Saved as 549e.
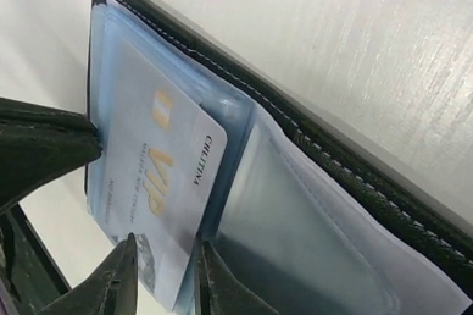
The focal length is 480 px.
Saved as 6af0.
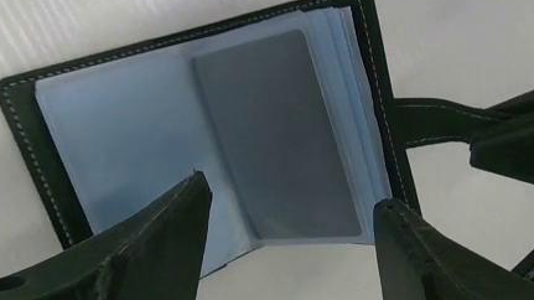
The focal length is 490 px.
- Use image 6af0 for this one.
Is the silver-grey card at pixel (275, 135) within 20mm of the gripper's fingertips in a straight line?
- No.
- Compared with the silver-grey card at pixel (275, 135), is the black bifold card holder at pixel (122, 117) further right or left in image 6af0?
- Left.
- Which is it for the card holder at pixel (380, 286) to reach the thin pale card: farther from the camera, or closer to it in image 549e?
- Farther.
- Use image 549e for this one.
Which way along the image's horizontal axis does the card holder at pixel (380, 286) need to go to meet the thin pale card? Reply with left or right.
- Left.
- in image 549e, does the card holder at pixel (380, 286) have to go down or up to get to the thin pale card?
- Up.
